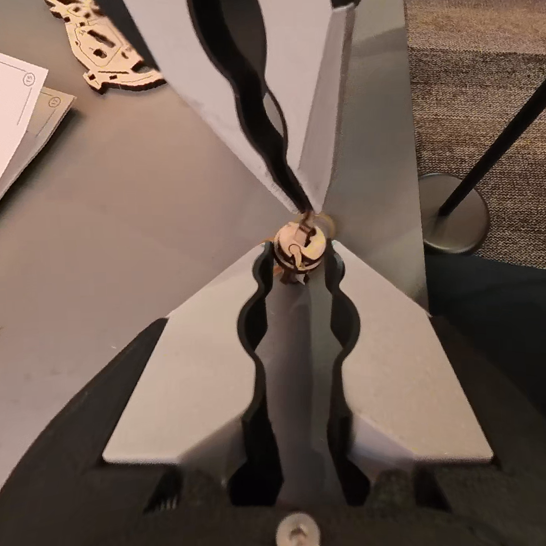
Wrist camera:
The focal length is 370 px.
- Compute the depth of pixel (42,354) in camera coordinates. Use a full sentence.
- The distance between the camera and pixel (42,354) comes out to 6 inches.
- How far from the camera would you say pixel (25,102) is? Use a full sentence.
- The image puts pixel (25,102) at a depth of 7 inches.
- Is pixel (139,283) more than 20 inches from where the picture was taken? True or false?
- false
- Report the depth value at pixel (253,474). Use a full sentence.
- The camera sees pixel (253,474) at a depth of 6 inches.
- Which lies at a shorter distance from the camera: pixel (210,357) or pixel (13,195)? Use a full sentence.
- Comparing how far pixel (210,357) and pixel (13,195) are from the camera, the nearer is pixel (210,357).
